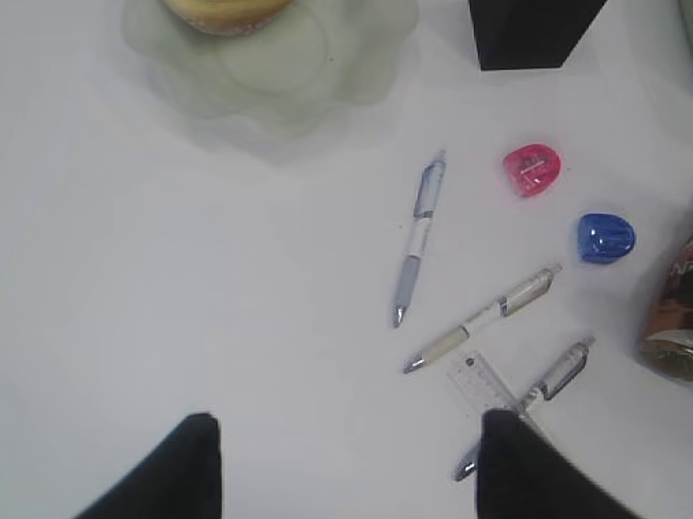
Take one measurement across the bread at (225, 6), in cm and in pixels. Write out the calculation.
Actual size ≈ 9.1 cm
Opposite edges: (169, 6), (286, 6)
Apparent size = 286 - 169 = 117 px
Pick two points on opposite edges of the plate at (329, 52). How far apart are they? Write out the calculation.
Actual size ≈ 19.0 cm
Opposite edges: (140, 53), (399, 53)
Apparent size = 399 - 140 = 259 px
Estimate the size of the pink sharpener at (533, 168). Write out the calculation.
Actual size ≈ 3.9 cm
Opposite edges: (511, 180), (557, 157)
Apparent size = √((557 - 511)² + (180 - 157)²) = 51 px
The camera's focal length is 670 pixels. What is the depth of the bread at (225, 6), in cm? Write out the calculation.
Depth = focal length · actual size / apparent size = 670 · 9.1 / 117 = 52.1 cm
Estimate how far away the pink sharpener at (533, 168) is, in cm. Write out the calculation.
Depth = focal length · actual size / apparent size = 670 · 3.9 / 51 = 51.2 cm
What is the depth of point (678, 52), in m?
0.585
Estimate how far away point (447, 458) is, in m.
0.473
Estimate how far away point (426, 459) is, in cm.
47.2
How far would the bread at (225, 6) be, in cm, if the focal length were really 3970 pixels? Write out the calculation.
Depth = focal length · actual size / apparent size = 3970 · 9.1 / 117 = 308.8 cm
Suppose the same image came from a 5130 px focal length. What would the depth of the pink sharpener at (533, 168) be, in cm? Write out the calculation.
Depth = focal length · actual size / apparent size = 5130 · 3.9 / 51 = 392.3 cm
